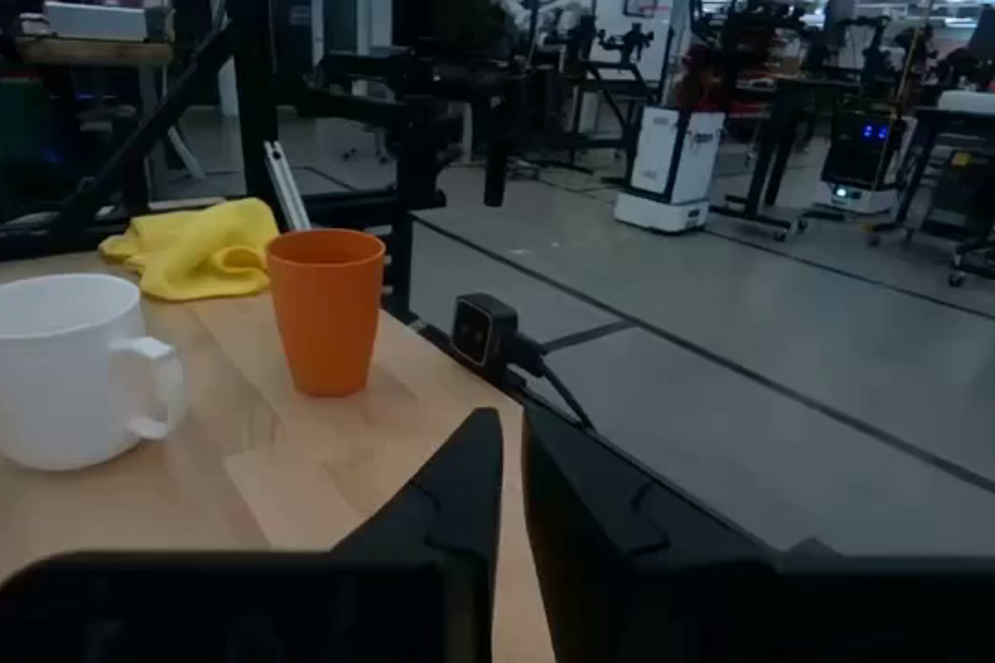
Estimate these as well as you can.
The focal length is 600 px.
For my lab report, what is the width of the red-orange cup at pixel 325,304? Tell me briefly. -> That'd be about 6.9 centimetres.
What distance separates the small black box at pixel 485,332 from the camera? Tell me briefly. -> Maybe 45.2 centimetres.
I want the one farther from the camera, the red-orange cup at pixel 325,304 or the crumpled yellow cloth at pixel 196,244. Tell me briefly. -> It would be the crumpled yellow cloth.
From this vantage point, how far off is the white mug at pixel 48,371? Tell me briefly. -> Maybe 29.9 centimetres.
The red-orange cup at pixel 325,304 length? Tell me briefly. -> 12.0 centimetres or so.
